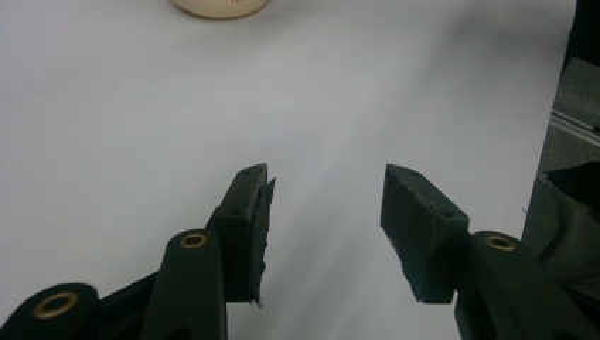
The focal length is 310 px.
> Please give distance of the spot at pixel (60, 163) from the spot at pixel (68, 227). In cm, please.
I'd say 4.7 centimeters.
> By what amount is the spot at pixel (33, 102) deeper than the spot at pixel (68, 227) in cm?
The spot at pixel (33, 102) is 4.4 centimeters farther back.
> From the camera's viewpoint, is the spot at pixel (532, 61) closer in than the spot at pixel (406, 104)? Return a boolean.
false
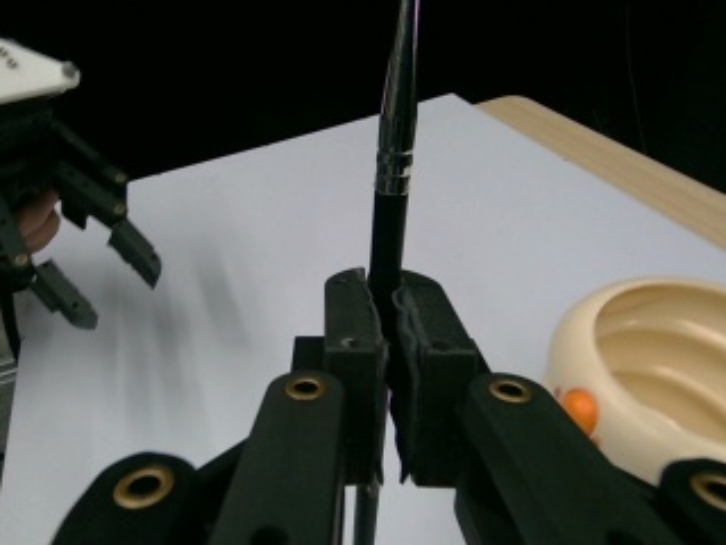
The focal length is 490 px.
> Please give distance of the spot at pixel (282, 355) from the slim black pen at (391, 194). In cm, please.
I'd say 25.3 centimeters.
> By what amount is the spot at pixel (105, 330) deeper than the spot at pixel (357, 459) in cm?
The spot at pixel (105, 330) is 27.9 centimeters farther back.
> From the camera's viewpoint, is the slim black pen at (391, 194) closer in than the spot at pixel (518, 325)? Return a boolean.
true
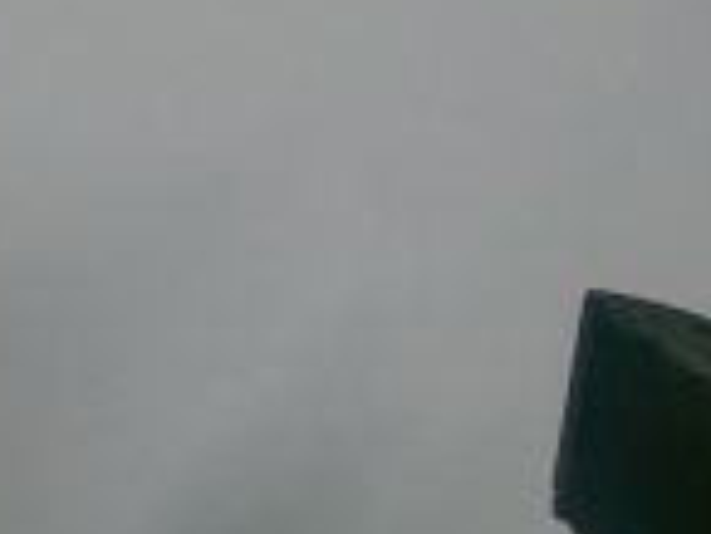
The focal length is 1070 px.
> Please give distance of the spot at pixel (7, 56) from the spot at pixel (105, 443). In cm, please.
I'd say 9.2 centimeters.
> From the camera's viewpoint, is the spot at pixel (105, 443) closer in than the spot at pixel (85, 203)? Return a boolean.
true
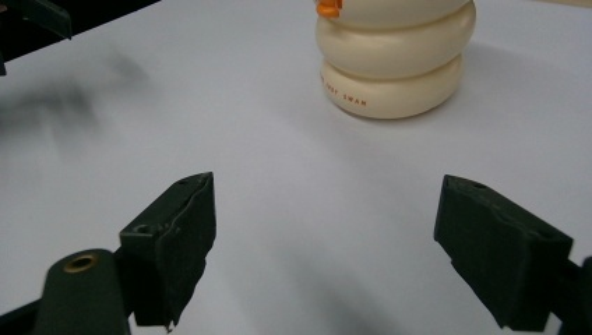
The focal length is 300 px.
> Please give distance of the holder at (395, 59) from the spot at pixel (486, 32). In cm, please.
I'd say 15.5 centimeters.
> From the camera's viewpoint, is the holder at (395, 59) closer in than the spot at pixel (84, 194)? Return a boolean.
true
